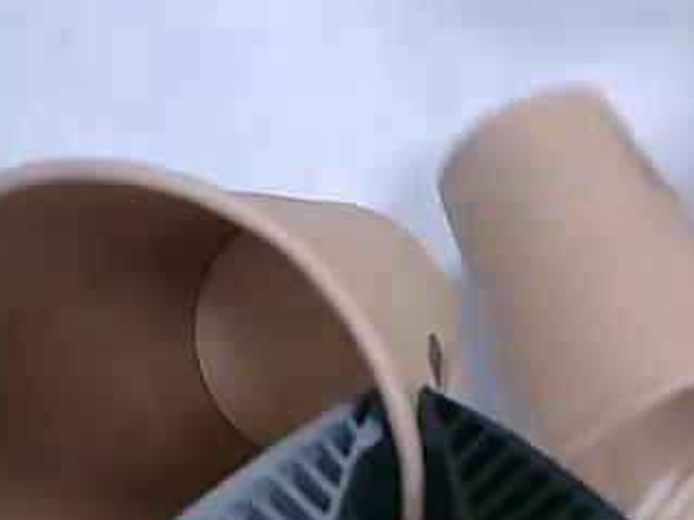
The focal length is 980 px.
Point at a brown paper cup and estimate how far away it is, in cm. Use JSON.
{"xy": [642, 355], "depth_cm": 21.4}
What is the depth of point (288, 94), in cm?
32.9
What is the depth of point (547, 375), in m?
0.227
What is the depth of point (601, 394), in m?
0.215
